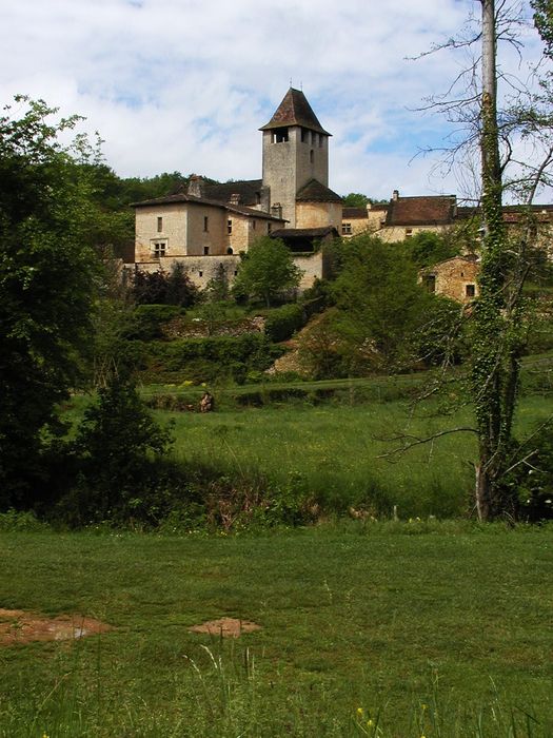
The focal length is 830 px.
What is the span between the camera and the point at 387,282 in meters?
43.9

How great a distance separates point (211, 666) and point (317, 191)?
70.7 m

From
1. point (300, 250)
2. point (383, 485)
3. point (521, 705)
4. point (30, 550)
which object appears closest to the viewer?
point (521, 705)

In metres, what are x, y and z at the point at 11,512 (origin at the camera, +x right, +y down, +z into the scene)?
(-4.36, 2.36, 13.71)

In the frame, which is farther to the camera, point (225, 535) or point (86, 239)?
point (86, 239)

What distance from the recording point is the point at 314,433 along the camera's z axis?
22406 millimetres

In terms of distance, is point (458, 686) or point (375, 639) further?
point (375, 639)

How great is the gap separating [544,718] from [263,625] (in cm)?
301

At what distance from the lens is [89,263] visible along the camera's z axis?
15.5 meters

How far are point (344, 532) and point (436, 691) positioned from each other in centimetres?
713

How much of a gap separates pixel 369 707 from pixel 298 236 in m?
63.3

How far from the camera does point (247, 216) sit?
6938cm

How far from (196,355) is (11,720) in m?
45.8

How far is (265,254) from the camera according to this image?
5916 centimetres

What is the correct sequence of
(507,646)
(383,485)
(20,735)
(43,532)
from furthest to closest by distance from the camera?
1. (383,485)
2. (43,532)
3. (507,646)
4. (20,735)

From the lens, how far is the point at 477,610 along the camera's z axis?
814 centimetres

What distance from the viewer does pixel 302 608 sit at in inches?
322

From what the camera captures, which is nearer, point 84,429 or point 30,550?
point 30,550

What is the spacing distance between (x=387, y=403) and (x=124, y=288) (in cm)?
3112

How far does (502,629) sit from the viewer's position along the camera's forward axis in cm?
756

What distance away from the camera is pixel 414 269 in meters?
45.8

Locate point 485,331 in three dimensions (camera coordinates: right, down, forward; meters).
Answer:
(3.59, -0.64, 14.35)

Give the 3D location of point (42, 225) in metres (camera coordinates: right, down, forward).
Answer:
(-4.16, -2.56, 14.84)
